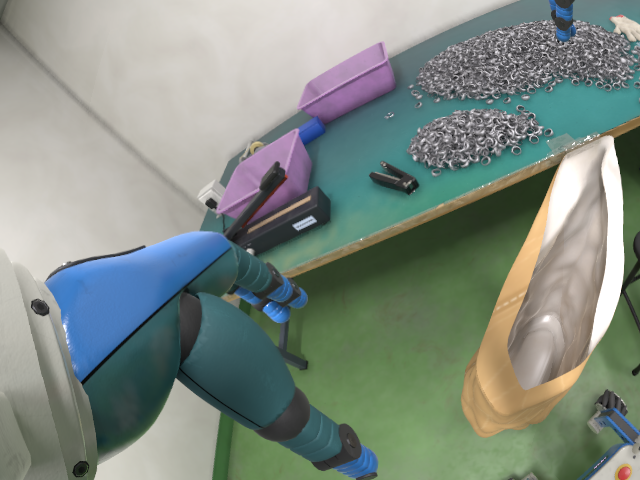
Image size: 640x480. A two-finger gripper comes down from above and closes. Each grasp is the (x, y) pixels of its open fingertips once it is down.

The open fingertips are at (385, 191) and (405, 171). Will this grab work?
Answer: Yes

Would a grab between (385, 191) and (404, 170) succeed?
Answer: Yes

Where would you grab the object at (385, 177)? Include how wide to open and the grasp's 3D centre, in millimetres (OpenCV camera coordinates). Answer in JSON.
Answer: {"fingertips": [[384, 192], [406, 170]], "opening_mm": 77, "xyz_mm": [177, -138, 705]}

